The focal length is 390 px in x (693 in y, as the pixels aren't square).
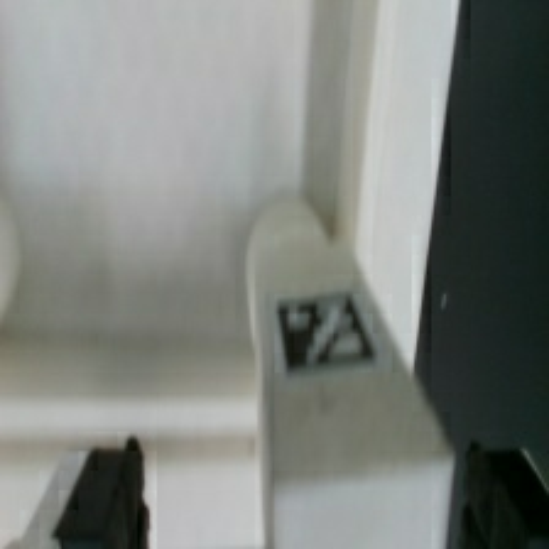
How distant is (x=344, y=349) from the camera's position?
0.287 ft

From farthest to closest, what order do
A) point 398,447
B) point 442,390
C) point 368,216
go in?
point 442,390 → point 368,216 → point 398,447

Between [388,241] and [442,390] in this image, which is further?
[442,390]

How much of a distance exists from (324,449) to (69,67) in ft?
0.379

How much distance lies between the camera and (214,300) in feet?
0.506

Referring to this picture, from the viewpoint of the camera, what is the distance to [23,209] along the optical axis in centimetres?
13.7

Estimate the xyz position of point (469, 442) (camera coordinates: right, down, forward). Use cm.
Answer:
(9.3, 4.7, 19.0)

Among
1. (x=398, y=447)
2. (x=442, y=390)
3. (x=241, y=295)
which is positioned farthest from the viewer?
(x=442, y=390)

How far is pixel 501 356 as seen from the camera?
185 mm

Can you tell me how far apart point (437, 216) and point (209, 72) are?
3.96 inches

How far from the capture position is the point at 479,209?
0.169 m

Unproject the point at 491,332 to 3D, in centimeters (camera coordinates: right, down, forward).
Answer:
(9.9, 1.6, 18.1)

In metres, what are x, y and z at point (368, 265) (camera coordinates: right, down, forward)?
(0.031, -0.001, 0.133)

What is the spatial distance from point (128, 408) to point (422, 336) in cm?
12.5

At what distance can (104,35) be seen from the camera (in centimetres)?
13.2

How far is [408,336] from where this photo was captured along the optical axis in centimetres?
14.1

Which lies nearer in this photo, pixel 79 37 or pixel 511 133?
pixel 79 37

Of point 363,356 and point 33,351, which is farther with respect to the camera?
point 33,351

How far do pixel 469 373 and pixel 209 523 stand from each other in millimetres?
125

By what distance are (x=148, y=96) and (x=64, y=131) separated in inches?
1.15

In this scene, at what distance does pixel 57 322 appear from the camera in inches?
5.74

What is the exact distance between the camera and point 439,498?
7.1cm

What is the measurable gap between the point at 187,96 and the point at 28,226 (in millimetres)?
62
